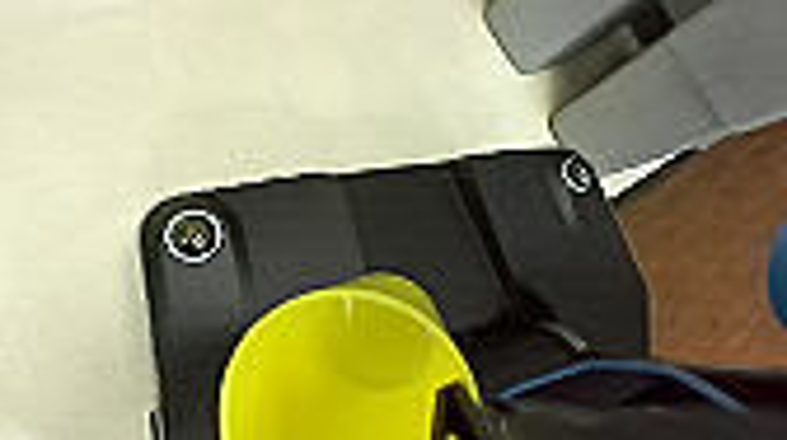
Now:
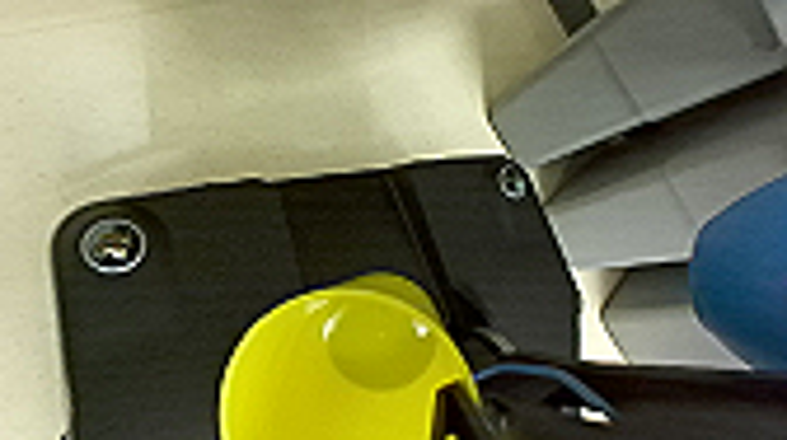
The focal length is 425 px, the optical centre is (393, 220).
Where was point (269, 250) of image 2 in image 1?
[335, 241]
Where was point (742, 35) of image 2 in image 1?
out of view
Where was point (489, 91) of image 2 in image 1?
[545, 79]
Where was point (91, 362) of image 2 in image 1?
[175, 346]
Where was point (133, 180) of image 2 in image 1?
[200, 174]
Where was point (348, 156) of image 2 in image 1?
[402, 149]
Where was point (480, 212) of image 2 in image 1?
[542, 204]
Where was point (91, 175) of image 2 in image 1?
[163, 170]
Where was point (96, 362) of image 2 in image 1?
[179, 346]
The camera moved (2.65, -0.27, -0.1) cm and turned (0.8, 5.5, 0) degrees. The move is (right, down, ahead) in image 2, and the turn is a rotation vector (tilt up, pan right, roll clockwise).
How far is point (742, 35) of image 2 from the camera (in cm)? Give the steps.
Same point in image 1: out of view, so can't triangulate
Estimated depth ≈ 62.7 cm
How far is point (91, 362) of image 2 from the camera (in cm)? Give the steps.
Same point in image 1: (175, 346)
Lens distortion: small
Without the rotation = (175, 346) rotated by (-0.8, -5.5, 0) degrees = (119, 360)
Parallax in x = 119 − 91 = 28 px
Pixels from centre = 119 − 393 = -274 px
Depth = (focal length × move right − pixels from centre × move ahead) / parallax = (425 × 2.65 − (-274) × (-0.1)) / 28 = (1126.25 − 27.4) / 28 = 1098.85 / 28 = 39.2 cm
